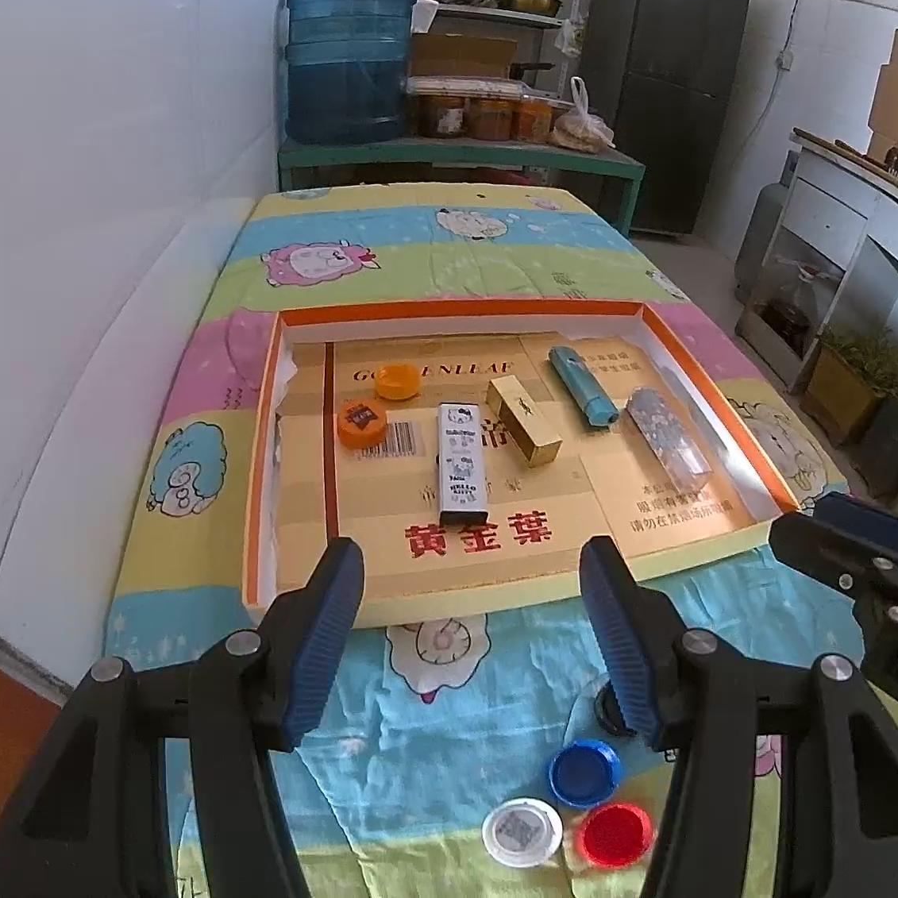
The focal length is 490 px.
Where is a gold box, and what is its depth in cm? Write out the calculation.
Position in the image: (525, 420)
Opposite edges: (495, 378), (551, 461)
Apparent size = sqrt((551 - 495)^2 + (461 - 378)^2) = 100 px
Physical size: about 6.4 cm
Distance from the camera = focal length * physical size / apparent size = 490 * 6.4 / 100 = 31.4 cm
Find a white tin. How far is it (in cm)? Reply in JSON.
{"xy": [522, 834], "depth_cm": 14.3}
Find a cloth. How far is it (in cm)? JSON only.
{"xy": [354, 764], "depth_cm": 15.9}
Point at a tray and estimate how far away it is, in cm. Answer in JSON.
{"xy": [263, 470], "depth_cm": 23.9}
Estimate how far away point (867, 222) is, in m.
0.902
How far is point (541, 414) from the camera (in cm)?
29.0
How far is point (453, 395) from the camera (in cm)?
32.1
